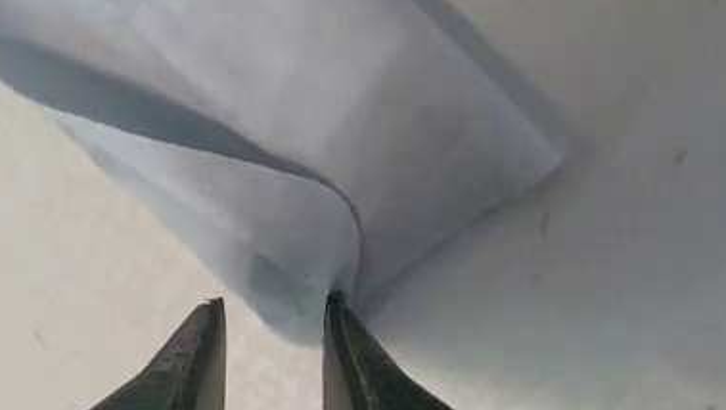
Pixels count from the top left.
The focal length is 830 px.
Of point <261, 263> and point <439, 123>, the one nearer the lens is point <439, 123>.
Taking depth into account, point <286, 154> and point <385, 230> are 2.1cm apart.
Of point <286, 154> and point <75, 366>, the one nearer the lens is point <286, 154>.
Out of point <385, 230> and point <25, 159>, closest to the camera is point <385, 230>.
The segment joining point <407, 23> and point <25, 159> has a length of 8.6cm.
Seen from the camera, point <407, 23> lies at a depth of 12.5cm.
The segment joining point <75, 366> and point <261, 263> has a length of 6.2cm.
